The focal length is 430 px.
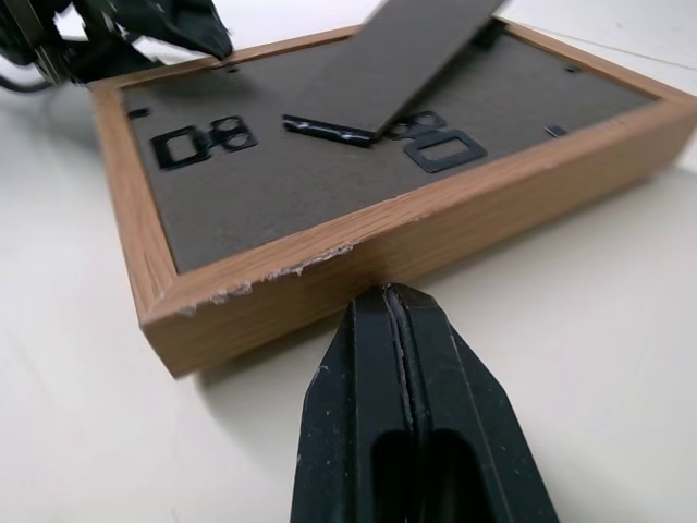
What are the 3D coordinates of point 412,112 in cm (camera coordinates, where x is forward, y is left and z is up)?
(14.1, -2.2, 4.9)

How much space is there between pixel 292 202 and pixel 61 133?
15.4 centimetres

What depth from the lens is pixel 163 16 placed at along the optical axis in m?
0.15

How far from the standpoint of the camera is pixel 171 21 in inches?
6.10

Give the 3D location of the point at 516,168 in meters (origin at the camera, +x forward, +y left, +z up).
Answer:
(0.109, -0.044, 0.024)

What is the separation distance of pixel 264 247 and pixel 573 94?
0.376ft

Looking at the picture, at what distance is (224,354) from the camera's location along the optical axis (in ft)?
0.31

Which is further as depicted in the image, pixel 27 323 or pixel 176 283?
pixel 27 323

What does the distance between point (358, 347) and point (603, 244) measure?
96 millimetres

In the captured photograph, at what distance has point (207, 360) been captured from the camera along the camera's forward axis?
0.303ft

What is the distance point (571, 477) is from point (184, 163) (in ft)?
0.39

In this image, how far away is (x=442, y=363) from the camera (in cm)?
6.7

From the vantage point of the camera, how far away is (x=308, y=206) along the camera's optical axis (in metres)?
0.10

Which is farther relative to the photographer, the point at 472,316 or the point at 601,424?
the point at 472,316

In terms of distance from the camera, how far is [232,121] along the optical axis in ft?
0.44

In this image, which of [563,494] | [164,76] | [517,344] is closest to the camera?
[563,494]

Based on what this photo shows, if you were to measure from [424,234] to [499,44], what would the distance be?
0.12 m

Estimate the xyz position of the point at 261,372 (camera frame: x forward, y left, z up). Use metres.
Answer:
(0.104, 0.020, -0.027)

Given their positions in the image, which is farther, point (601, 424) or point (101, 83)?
point (101, 83)

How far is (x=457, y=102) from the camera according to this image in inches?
5.37

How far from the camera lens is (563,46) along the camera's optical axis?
0.16 metres

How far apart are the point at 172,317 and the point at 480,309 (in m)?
0.08

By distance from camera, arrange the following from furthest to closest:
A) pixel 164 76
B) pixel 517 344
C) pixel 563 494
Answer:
pixel 164 76 → pixel 517 344 → pixel 563 494
